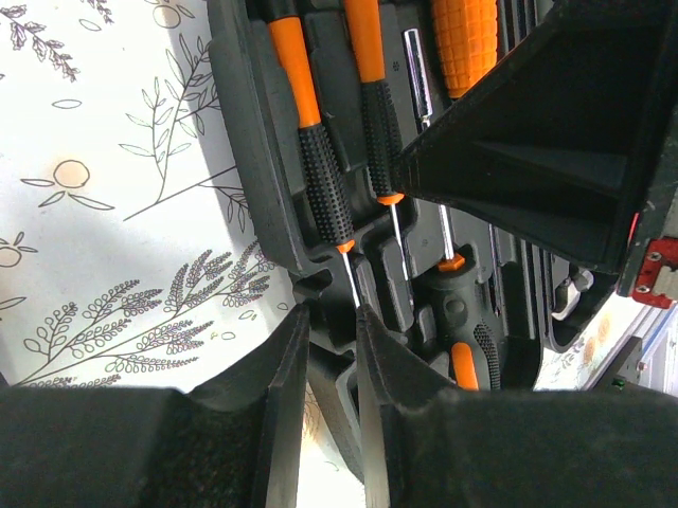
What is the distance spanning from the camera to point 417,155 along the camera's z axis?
0.454 feet

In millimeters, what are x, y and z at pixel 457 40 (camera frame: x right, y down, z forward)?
(48, -92, 171)

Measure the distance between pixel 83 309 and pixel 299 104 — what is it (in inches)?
3.55

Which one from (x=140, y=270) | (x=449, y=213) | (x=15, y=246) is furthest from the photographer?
(x=449, y=213)

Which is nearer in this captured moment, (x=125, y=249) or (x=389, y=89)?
(x=125, y=249)

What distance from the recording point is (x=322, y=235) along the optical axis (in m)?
0.143

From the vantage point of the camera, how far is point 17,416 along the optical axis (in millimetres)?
32

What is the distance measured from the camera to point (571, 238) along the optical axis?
0.109 meters

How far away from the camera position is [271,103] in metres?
0.123

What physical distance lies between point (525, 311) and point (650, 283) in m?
0.153

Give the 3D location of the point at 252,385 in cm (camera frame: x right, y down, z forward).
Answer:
(-1.6, 2.3, 7.6)

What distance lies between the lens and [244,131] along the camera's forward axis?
0.125 m

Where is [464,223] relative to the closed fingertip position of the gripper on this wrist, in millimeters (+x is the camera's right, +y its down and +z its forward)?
(61, -35, 43)

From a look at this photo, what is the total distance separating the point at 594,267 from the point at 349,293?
7.6cm

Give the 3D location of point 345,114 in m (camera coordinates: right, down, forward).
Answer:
(0.002, -0.050, 0.141)

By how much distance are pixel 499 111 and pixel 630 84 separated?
0.102 ft

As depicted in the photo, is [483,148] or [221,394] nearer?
[221,394]

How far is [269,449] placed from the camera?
0.178ft

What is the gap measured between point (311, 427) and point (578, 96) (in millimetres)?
161

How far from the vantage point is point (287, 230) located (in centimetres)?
12.6

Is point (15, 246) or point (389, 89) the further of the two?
point (389, 89)

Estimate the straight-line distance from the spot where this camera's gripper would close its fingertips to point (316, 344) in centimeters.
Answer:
1.6

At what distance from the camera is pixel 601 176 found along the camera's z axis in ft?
0.315

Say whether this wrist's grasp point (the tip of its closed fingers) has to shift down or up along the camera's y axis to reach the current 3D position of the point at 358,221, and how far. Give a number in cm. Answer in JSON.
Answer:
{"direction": "up", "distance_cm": 3.3}

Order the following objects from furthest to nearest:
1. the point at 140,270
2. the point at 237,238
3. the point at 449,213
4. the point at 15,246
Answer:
the point at 449,213 > the point at 237,238 > the point at 140,270 > the point at 15,246

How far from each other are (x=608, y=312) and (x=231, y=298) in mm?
424

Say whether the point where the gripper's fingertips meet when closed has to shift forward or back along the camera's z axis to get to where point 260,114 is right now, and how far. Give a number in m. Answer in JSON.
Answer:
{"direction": "back", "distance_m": 0.032}
